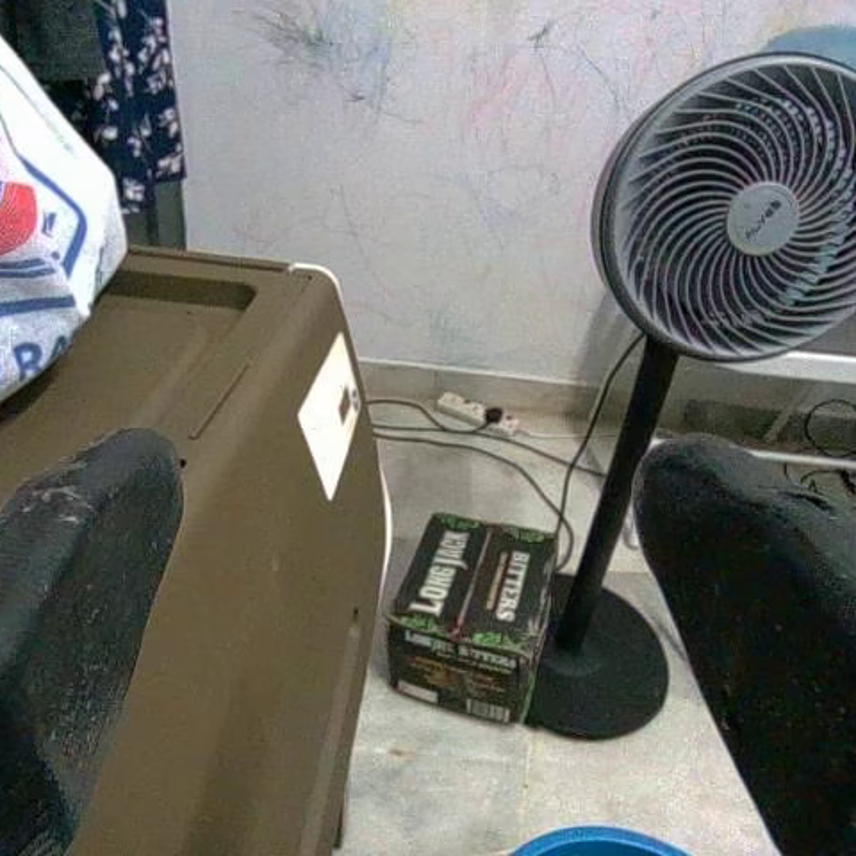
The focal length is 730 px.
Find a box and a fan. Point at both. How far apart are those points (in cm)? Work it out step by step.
Box: at (468, 619), depth ≈ 91.3 cm
Fan: at (753, 209), depth ≈ 61.0 cm
Offset across the image ≈ 46.9 cm
Depth offset = 91.3 - 61.0 = 30.3 cm
Straight-line distance = √(offset across the image² + depth offset²) = √(46.9² + 30.3²) = 55.8 cm
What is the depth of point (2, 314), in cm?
26.5
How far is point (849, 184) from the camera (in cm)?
60.8
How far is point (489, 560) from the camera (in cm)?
99.0
